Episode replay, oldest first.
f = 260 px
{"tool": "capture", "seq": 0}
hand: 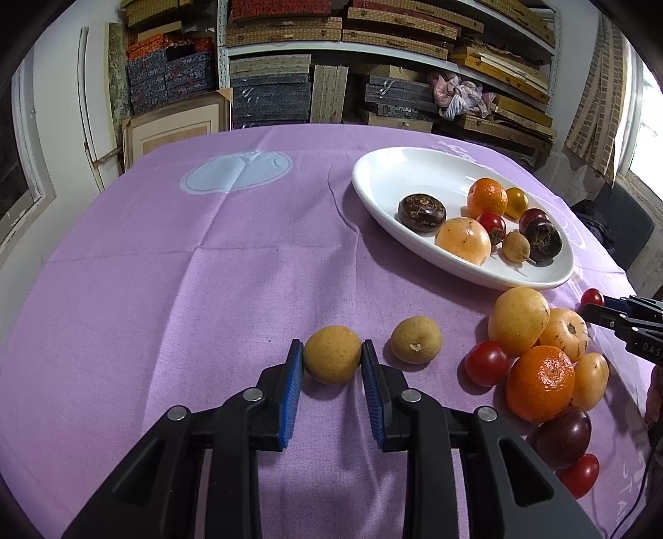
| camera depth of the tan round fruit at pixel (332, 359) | 109 mm. |
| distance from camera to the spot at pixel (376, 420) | 76 mm. |
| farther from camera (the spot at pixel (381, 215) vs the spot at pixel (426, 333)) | The spot at pixel (381, 215). |
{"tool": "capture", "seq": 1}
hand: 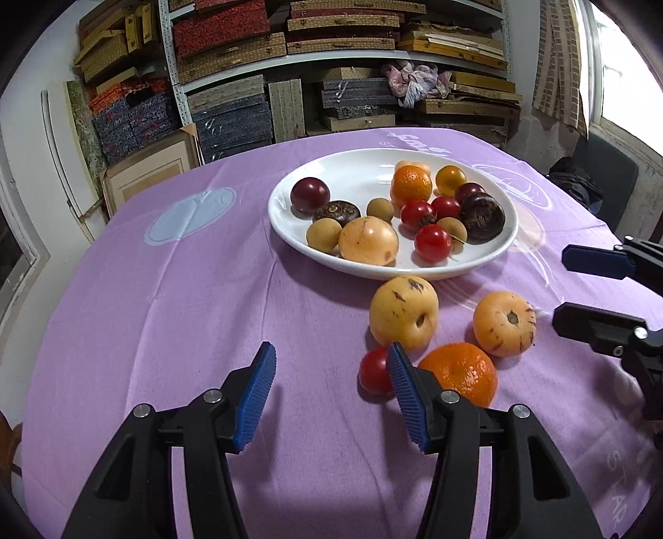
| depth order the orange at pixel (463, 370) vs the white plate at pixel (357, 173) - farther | The white plate. |
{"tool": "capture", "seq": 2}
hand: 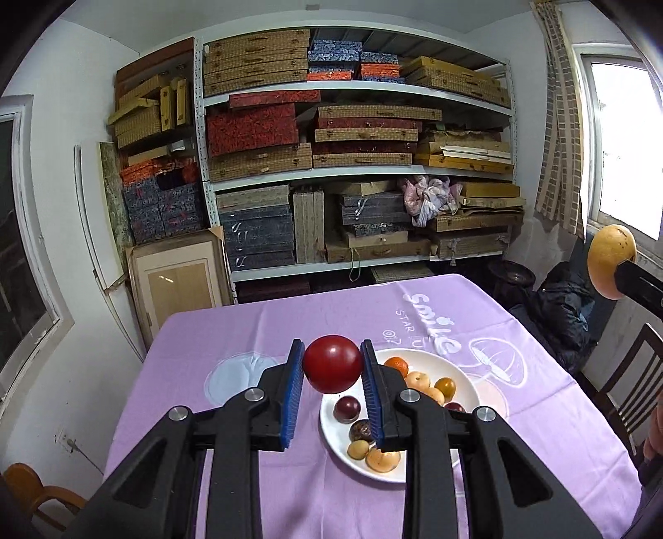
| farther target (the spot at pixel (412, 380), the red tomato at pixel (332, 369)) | The spot at pixel (412, 380). |
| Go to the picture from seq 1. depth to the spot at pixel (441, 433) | 62 mm. |
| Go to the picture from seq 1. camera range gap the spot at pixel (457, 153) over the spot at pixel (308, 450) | 310 mm. |
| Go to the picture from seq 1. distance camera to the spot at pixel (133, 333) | 188 mm. |
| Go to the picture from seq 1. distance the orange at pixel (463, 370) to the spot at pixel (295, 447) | 99 mm. |
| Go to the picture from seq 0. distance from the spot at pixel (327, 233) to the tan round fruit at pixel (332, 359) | 134 mm. |
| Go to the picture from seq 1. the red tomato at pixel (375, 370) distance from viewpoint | 130 mm. |
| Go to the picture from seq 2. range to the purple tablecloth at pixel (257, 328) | 609 mm. |
